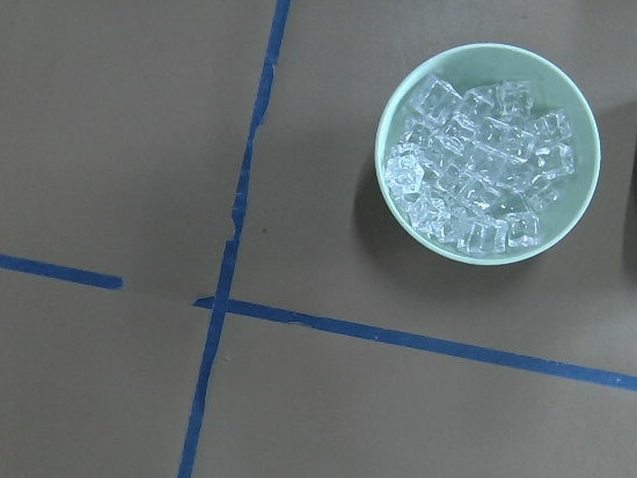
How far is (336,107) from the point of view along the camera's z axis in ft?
1.27

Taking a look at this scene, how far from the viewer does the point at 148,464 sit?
1.238 feet

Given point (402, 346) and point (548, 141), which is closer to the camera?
point (548, 141)

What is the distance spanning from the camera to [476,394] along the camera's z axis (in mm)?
368

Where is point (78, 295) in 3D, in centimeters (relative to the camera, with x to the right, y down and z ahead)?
(-17.2, 4.1, 38.8)

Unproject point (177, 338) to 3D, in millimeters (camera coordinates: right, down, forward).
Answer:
(-100, 71, 382)

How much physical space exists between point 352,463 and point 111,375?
7.13 inches

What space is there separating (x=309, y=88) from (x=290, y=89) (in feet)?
0.05

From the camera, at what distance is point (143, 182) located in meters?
0.39

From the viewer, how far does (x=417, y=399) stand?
1.213 feet

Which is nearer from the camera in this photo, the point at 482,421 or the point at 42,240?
the point at 482,421

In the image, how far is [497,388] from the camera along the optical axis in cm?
36.7

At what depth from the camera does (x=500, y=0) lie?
1.268 ft

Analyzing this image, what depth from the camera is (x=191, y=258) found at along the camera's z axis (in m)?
0.39

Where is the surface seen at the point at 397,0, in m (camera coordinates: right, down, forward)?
(0.058, -0.173, 0.391)

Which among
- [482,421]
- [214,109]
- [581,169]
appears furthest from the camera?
[214,109]

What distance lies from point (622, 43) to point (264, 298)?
314 mm

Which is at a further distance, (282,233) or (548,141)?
(282,233)

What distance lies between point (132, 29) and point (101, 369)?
24.8 cm

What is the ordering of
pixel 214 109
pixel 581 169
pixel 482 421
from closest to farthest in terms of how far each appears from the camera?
pixel 581 169 < pixel 482 421 < pixel 214 109

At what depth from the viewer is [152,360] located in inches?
15.05

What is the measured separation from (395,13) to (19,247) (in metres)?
0.32

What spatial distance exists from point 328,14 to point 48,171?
0.23 meters
